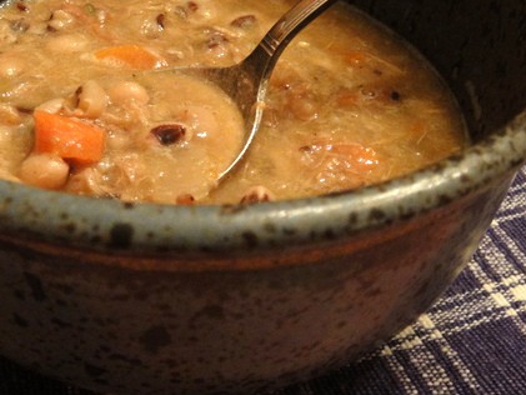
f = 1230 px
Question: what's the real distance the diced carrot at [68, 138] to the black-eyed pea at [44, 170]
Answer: about 0.4 inches

